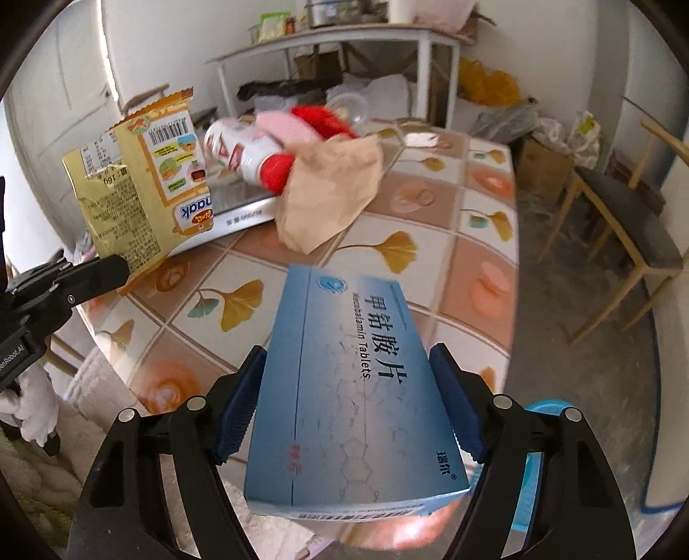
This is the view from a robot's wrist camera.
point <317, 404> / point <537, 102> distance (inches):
83.9
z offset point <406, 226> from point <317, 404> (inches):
7.0
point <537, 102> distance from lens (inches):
45.2
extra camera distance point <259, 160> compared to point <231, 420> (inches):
6.4
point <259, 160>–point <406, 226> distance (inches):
6.5
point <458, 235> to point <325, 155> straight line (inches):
6.2
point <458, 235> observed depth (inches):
10.0
